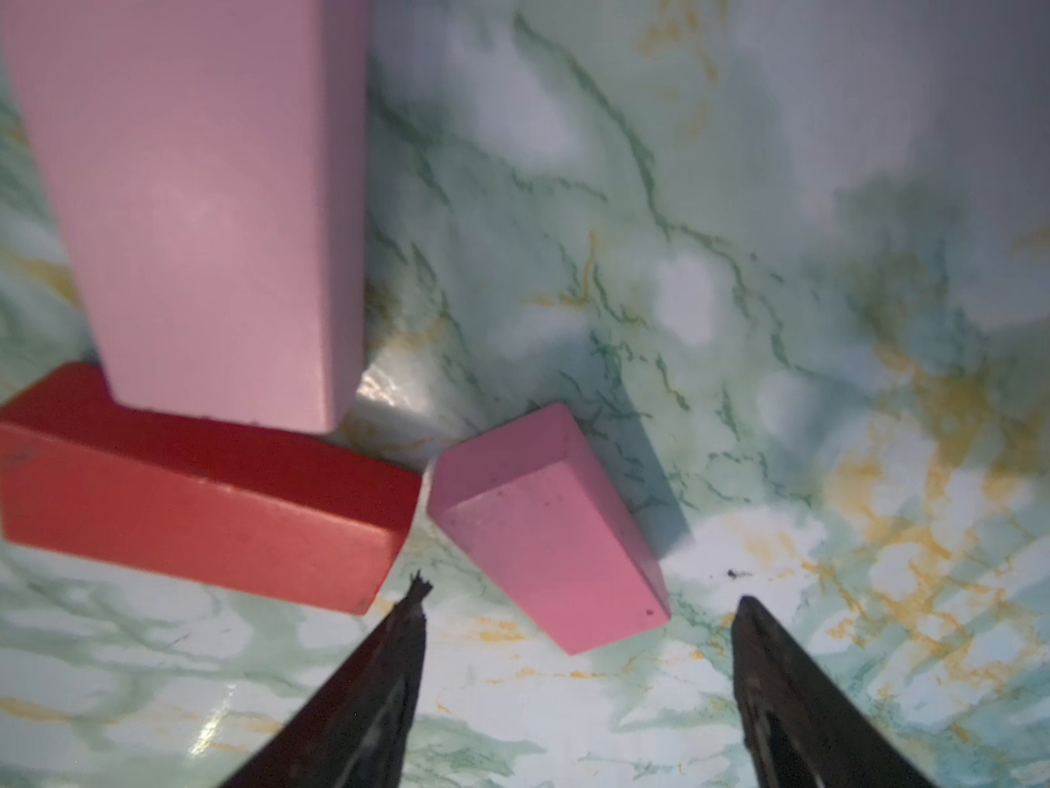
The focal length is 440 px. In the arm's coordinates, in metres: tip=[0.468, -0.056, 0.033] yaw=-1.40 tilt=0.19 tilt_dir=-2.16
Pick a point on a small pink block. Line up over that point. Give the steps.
Small pink block: at (548, 525)
Going straight down, the gripper lands at: (570, 607)
Gap right in the picture ≈ -0.004 m
Gap up in the picture ≈ 0.027 m
Picture right, in the arm's axes = (cos(yaw), sin(yaw)) = (cos(-1.40), sin(-1.40)) = (0.170, -0.985)
Picture up, in the arm's axes = (-sin(yaw), cos(yaw)) = (0.985, 0.170)
Move = gap right × picture right + gap up × picture up = -0.004 × (0.170, -0.985) + 0.027 × (0.985, 0.170) = (0.026, 0.009) m
Target = tip + move = (0.468, -0.056) + (0.026, 0.009) = (0.494, -0.047) m
Length of the move = √(0.026² + 0.009²) = 0.028 m
Lined up to begin with (within 0.02 m)? 0.028 ≥ 0.02, so no
